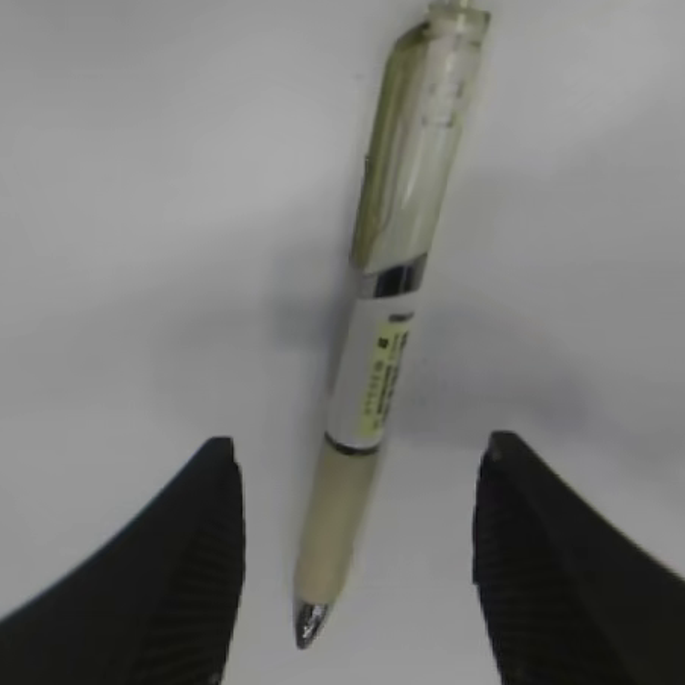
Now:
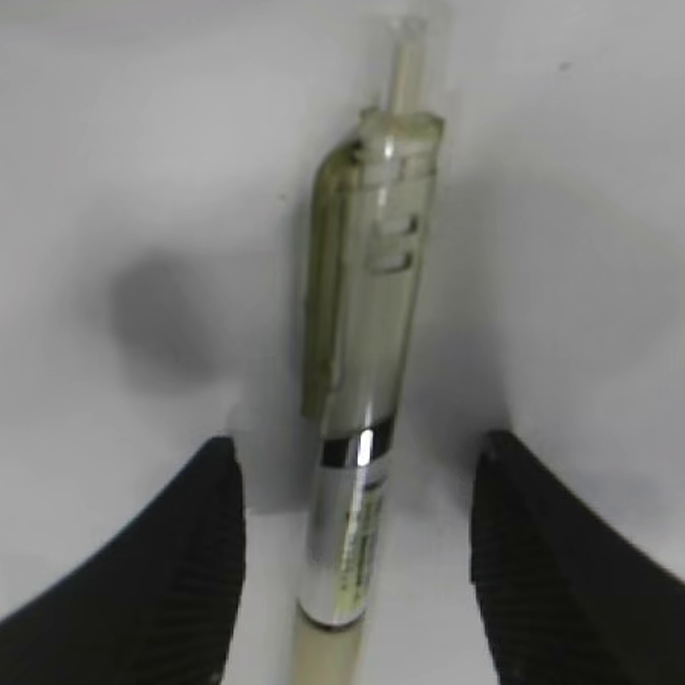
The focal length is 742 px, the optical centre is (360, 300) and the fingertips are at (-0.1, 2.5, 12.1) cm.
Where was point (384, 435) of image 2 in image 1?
[414, 275]
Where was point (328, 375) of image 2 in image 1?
[377, 218]
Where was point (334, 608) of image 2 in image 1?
[356, 430]
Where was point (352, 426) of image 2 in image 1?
[393, 259]
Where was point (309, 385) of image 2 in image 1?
[358, 240]
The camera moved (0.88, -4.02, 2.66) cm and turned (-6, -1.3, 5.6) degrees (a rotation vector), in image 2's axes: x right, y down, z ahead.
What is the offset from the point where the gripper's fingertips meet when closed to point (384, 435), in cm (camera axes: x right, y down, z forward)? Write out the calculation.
In image 1: (414, 275)
Lens distortion: small
With the camera's turn undone = (414, 275) rotated by (6, 1.3, -5.6) degrees = (425, 191)
Parallax in y = 191 - 435 = -244 px
Pixels from centre = 191 - 300 = -109 px
Depth = (focal length * move down - pixels from centre * move ahead) / parallax = (742 * (-4.02) - (-109) * 2.66) / (-244) = (-2982.84 - (-289.94)) / (-244) = -2692.9 / (-244) = 11.0 cm
Right of the camera = (x - centre x) * depth / focal length = (384 - 360) * 11.0 / 742 = 0.4 cm
Down from the camera = (y - centre y) * depth / focal length = (435 - 300) * 11.0 / 742 = 2.0 cm
Offset = (right, down, depth) - fingertips = (0.4, 2.0, 11.0) - (-0.1, 2.5, 12.1) = (0.5, -0.5, -1.1) cm
Between the fingers? yes
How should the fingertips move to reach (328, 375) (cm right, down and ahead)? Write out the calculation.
In image 1: (377, 218)
Lens distortion: small
With the camera's turn undone = (377, 218) rotated by (6, 1.3, -5.6) degrees = (382, 136)
Parallax in y = 136 - 375 = -239 px
Pixels from centre = 136 - 300 = -164 px
Depth = (focal length * move down - pixels from centre * move ahead) / parallax = (742 * (-4.02) - (-164) * 2.66) / (-239) = (-2982.84 - (-436.24)) / (-239) = -2546.6 / (-239) = 10.7 cm
Right of the camera = (x - centre x) * depth / focal length = (328 - 360) * 10.7 / 742 = -0.5 cm
Down from the camera = (y - centre y) * depth / focal length = (375 - 300) * 10.7 / 742 = 1.1 cm
Offset = (right, down, depth) - fingertips = (-0.5, 1.1, 10.7) - (-0.1, 2.5, 12.1) = (-0.4, -1.4, -1.4) cm
Between the fingers? no
